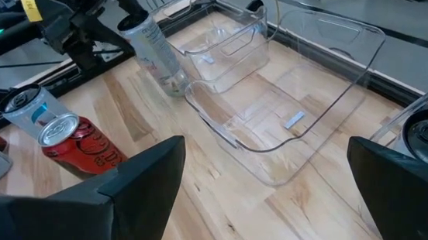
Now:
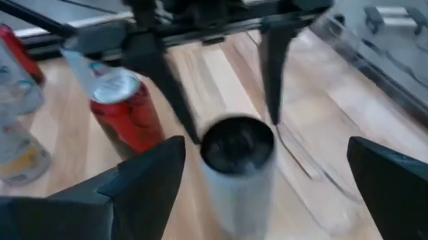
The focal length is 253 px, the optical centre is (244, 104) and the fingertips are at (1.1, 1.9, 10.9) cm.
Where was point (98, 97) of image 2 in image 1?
[46, 142]
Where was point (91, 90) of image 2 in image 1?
[41, 139]
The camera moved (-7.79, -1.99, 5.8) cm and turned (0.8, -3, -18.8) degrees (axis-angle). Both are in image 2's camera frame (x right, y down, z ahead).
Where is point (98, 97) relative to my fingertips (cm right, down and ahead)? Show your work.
Same point in image 1: (46, 142)
Lens distortion: small
With the camera's turn undone = (46, 142) rotated by (-0.8, 3, 18.8) degrees = (64, 83)
Disparity in x = 64 - 98 = -34 px
Pixels from centre = 64 - 244 = -180 px
Depth = (focal length * move right - pixels from centre * move ahead) / disparity = (253 * (-7.79) - (-180) * 5.8) / (-34) = (-1970.87 - (-1044)) / (-34) = -926.87 / (-34) = 27.3 cm
Right of the camera: about -15.9 cm
Down from the camera: about -0.8 cm
From the fingertips = (right, down, depth) - fingertips = (-15.9, -0.8, 27.3) - (1.1, 1.9, 10.9) = (-17.0, -2.7, 16.4) cm
If I closed now, would that point be between the fingertips? no
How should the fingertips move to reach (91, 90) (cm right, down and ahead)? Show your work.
Same point in image 1: (41, 139)
Lens distortion: small, but the shift is too small to rely on once the turn is undone
Estimated depth: about 27.7 cm
Right of the camera: about -16.9 cm
Down from the camera: about -1.5 cm
From the fingertips = (right, down, depth) - fingertips = (-16.9, -1.5, 27.7) - (1.1, 1.9, 10.9) = (-18.0, -3.4, 16.8) cm
If I closed now, would that point be between the fingertips? no
